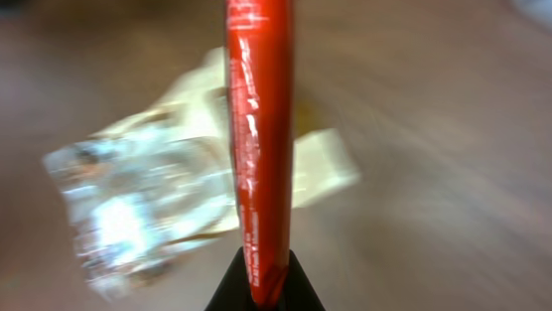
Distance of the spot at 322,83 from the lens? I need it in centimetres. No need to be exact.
~26 cm

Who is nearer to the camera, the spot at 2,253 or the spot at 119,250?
The spot at 119,250

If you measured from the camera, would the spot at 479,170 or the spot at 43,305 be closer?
The spot at 479,170

